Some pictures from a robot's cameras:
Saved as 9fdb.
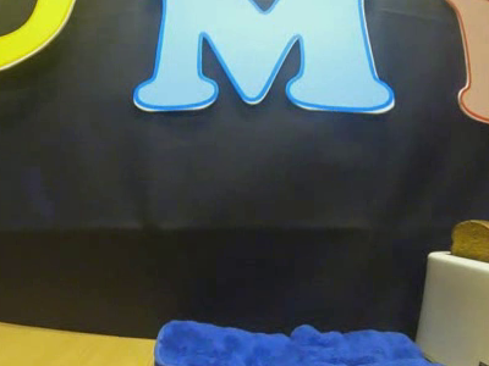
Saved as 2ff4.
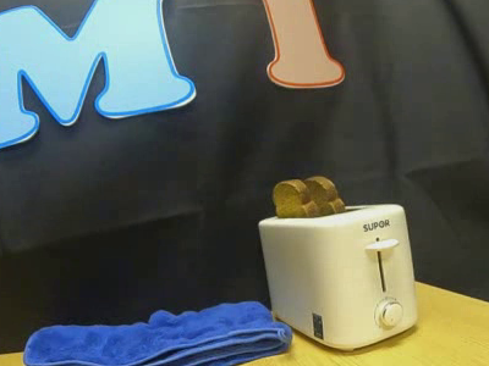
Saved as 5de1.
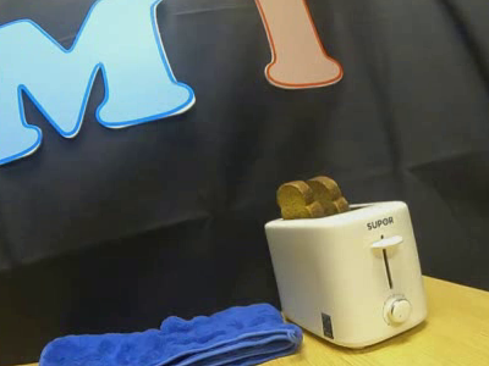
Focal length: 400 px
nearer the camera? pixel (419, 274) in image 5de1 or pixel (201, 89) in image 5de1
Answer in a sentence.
In the depth comparison of pixel (419, 274) in image 5de1 and pixel (201, 89) in image 5de1, the closer one is pixel (419, 274) in image 5de1.

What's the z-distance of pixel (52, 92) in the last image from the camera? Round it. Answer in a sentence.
From where the picture was taken, pixel (52, 92) in the last image is about 0.62m away.

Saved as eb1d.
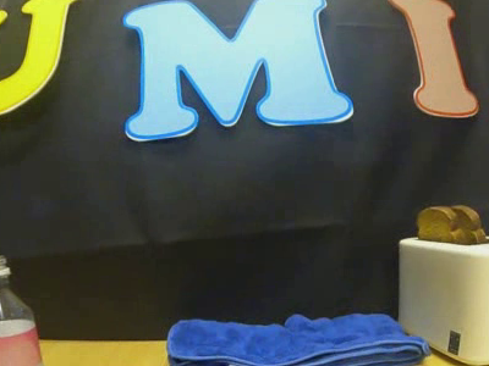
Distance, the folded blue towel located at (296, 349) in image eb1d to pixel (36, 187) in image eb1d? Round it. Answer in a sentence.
distance from the folded blue towel located at (296, 349) in image eb1d to pixel (36, 187) in image eb1d is roughly 0.55m

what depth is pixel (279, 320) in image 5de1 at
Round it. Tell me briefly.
From the lens, pixel (279, 320) in image 5de1 is about 0.51m away.

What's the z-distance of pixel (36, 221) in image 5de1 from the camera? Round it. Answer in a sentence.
The camera sees pixel (36, 221) in image 5de1 at a depth of 0.58m.

